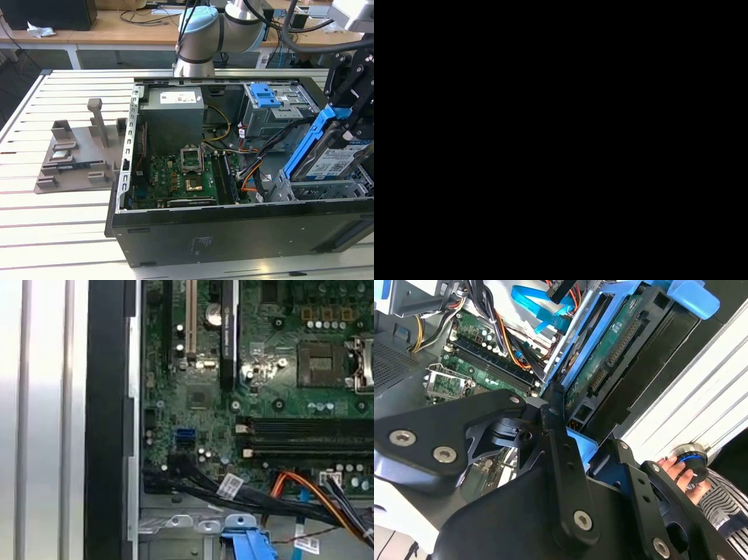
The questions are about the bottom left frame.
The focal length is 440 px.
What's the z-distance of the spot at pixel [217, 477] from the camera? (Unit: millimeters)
Around 378 mm.
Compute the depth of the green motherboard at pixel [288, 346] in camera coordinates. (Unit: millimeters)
Around 396 mm.
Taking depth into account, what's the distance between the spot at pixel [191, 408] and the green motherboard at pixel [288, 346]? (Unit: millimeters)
Around 104 mm.
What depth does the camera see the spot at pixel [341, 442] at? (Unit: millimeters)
Around 371 mm.
